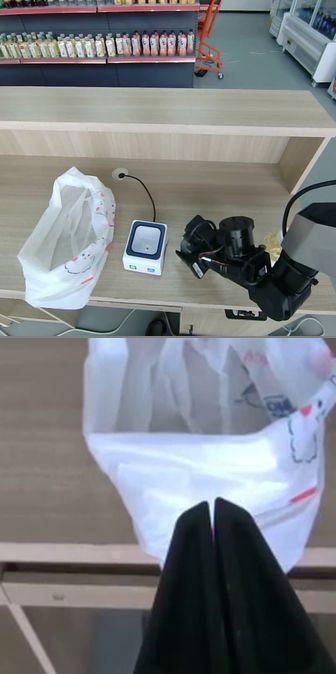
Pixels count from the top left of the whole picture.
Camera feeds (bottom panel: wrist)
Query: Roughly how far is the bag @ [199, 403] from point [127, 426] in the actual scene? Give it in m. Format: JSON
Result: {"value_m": 0.087}
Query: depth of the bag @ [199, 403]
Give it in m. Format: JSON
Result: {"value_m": 0.547}
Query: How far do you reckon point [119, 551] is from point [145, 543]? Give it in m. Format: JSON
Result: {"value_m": 0.050}
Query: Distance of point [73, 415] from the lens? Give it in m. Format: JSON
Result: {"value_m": 0.543}
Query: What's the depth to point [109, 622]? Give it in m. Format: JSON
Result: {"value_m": 1.191}
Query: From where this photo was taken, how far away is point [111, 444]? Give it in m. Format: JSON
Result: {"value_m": 0.417}
